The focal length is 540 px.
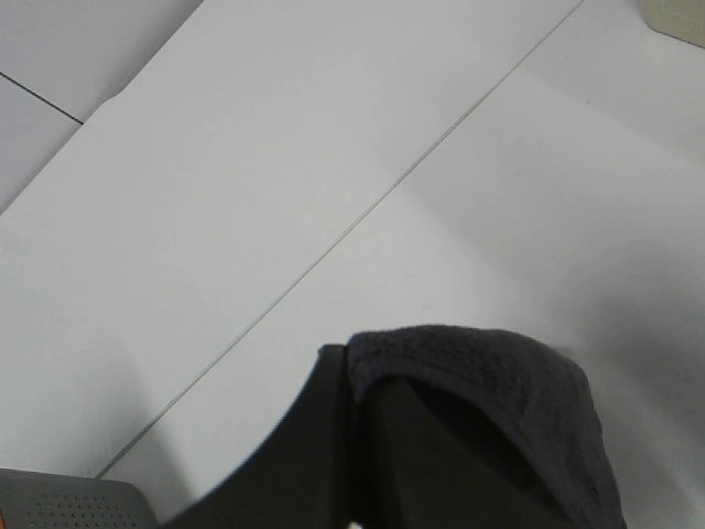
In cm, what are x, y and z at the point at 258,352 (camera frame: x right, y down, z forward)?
(-9.7, 11.7, 57.2)

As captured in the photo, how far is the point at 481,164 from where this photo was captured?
20.43 inches

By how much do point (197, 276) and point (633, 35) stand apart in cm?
52.6

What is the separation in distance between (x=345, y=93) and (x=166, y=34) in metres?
0.491

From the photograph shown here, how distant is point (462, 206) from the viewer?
512mm

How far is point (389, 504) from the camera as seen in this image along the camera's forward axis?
0.211ft

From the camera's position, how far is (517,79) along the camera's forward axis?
1.756ft

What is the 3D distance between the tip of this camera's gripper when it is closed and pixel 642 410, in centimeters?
33.4

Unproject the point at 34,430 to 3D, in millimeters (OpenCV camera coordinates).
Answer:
(-412, 248, 717)

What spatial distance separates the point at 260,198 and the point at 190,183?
14.5 centimetres

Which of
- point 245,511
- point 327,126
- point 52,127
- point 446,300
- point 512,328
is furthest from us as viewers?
point 52,127

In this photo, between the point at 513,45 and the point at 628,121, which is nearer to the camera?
the point at 628,121

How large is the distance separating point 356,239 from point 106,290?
401 millimetres

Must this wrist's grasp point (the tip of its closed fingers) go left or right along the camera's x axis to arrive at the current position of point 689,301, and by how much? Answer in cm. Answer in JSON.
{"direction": "right", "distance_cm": 23.8}

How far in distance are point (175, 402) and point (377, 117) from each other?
39.0 cm

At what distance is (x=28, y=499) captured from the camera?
1.490 ft

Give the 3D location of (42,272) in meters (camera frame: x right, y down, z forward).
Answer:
(-0.485, 0.051, 0.864)

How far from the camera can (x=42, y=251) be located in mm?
891

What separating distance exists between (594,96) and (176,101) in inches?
24.35

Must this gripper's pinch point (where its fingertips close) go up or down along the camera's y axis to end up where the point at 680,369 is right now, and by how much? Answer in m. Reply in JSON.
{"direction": "down", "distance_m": 0.056}

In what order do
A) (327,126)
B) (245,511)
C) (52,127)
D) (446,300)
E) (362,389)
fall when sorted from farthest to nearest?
(52,127)
(327,126)
(446,300)
(362,389)
(245,511)

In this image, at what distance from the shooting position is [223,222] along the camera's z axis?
0.685 meters

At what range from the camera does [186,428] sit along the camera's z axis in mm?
583

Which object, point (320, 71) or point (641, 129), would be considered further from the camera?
point (320, 71)

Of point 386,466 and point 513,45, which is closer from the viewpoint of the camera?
point 386,466

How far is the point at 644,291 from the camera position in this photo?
40.3 centimetres

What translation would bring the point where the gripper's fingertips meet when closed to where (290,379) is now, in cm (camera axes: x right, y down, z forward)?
(-5.9, 10.6, 41.7)
